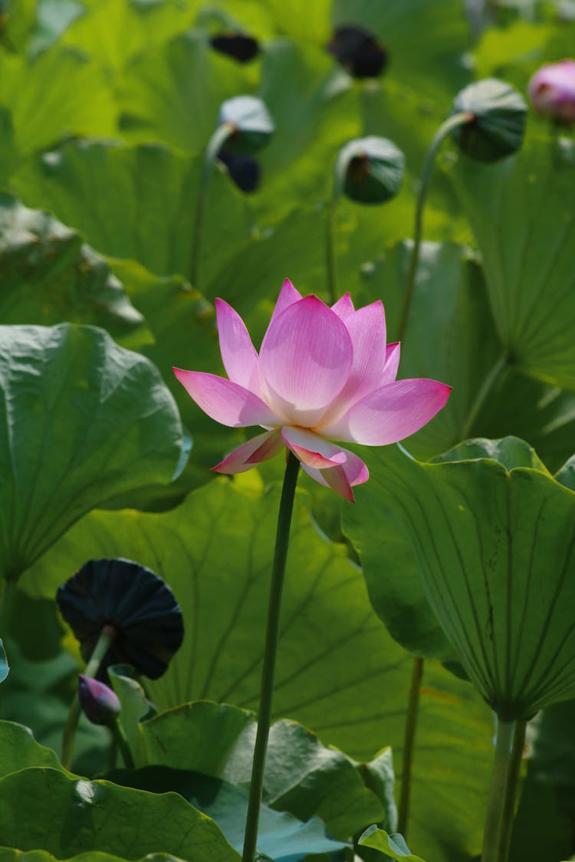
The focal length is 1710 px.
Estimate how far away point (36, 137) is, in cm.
252.4
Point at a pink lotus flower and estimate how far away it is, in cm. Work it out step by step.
Pixel: (313, 388)
Endpoints: (174, 370), (443, 404)
Span in the image = sqrt((443 - 174)**2 + (404 - 370)**2) = 271 px
True span ~ 18.4 cm
Depth = focal length * true span / span in the image = 1710 * 18.4 / 271 = 116.1 cm
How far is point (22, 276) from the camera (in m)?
1.694
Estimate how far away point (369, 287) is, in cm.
202.1
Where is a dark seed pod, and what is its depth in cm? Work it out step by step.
Pixel: (123, 614)
Endpoints: (73, 576), (173, 653)
Span in the image = sqrt((173 - 73)**2 + (653 - 576)**2) = 126 px
True span ~ 10.4 cm
Depth = focal length * true span / span in the image = 1710 * 10.4 / 126 = 141.1 cm
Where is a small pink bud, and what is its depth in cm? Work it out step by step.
Pixel: (97, 701)
Endpoints: (80, 674), (113, 723)
Span in the image = sqrt((113 - 80)**2 + (723 - 674)**2) = 59 px
True span ~ 4.6 cm
Depth = focal length * true span / span in the image = 1710 * 4.6 / 59 = 133.3 cm
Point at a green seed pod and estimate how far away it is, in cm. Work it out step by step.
Pixel: (490, 119)
Endpoints: (486, 161), (494, 77)
Span in the image = sqrt((494 - 486)**2 + (161 - 77)**2) = 84 px
True span ~ 9.2 cm
Depth = focal length * true span / span in the image = 1710 * 9.2 / 84 = 187.3 cm
